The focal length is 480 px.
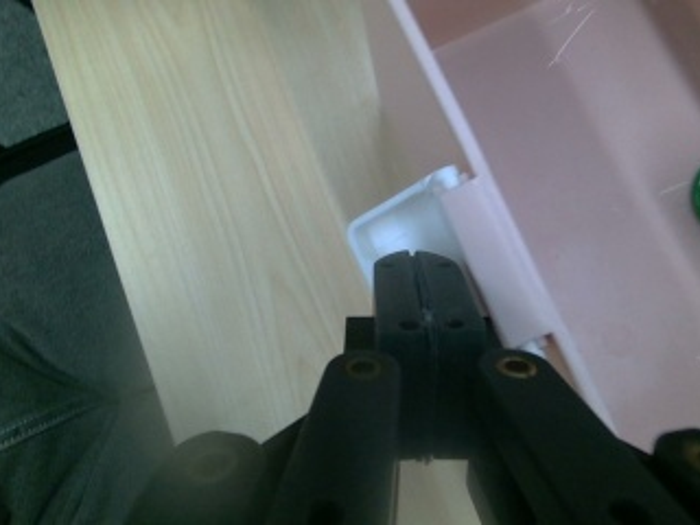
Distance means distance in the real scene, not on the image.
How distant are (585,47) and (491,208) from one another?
175mm

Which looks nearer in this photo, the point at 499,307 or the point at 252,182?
the point at 499,307

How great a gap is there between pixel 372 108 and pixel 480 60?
0.179ft

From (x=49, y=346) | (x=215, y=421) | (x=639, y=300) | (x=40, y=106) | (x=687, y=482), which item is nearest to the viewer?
(x=687, y=482)

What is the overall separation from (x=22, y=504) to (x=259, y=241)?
0.781 feet

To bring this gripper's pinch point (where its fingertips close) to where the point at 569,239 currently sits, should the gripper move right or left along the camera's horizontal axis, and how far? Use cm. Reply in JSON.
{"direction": "right", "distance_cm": 8.4}

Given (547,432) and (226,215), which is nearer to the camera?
(547,432)

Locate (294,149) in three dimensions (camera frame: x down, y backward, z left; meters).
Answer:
(-0.054, -0.229, 0.026)

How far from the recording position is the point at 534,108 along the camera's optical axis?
0.213m

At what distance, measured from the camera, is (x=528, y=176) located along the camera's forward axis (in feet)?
0.693

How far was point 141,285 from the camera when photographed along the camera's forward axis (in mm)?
235

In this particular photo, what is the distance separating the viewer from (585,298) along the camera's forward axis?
0.670 ft

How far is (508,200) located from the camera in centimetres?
21.2

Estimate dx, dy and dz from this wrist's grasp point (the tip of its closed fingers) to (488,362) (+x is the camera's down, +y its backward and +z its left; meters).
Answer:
(0.009, 0.040, -0.007)

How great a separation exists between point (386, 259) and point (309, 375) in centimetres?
12.5

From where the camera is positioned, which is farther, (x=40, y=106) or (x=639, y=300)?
(x=40, y=106)

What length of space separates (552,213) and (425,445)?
15.9cm

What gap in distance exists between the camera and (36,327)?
0.314m

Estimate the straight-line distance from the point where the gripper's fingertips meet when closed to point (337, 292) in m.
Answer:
0.111

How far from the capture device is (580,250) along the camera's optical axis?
20.6 centimetres

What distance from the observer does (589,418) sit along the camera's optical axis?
5.9 centimetres

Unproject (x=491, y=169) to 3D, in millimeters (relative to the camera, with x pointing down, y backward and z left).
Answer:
(-42, -214, -64)

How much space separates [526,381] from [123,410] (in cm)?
34.4

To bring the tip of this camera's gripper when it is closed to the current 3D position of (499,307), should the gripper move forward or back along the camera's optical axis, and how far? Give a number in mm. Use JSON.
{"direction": "back", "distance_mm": 28}

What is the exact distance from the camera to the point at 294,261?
225mm

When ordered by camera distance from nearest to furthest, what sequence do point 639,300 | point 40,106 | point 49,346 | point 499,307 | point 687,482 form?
1. point 687,482
2. point 499,307
3. point 639,300
4. point 49,346
5. point 40,106

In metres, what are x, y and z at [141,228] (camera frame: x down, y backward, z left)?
(-0.017, -0.237, 0.102)
